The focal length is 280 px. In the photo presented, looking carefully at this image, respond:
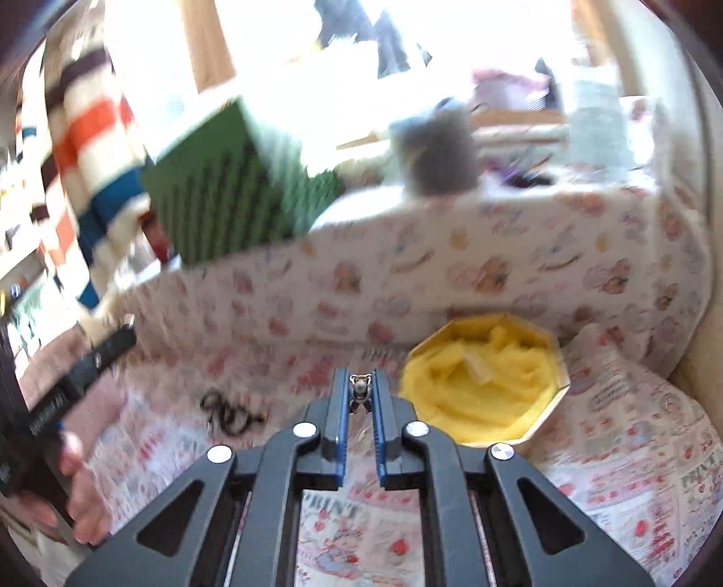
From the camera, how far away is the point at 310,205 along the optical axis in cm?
24.3

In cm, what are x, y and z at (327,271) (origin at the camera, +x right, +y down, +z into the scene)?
(-3.0, -3.2, 26.0)

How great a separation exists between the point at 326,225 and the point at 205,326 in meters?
0.284

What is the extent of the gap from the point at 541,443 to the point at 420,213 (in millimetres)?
198

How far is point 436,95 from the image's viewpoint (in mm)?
158

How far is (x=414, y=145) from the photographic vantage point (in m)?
0.191

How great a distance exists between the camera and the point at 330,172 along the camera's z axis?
0.282 meters

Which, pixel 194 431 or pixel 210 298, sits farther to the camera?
pixel 210 298

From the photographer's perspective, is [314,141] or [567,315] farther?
[314,141]

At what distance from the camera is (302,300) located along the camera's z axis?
29.5 cm

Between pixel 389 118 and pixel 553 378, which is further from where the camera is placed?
pixel 389 118

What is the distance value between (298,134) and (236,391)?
28.9 centimetres

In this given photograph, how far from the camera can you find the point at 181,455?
0.221 m

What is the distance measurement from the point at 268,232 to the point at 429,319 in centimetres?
16.9

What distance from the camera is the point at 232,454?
63mm

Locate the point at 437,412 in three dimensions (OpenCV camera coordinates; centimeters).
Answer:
(5.6, 7.7, 18.3)

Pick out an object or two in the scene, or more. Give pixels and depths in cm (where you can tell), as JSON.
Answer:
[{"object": "small silver earring", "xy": [360, 387]}, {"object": "bead bracelet", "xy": [227, 414]}, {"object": "octagonal box", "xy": [485, 383], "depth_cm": 19.2}]

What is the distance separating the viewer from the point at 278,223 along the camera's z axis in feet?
0.703
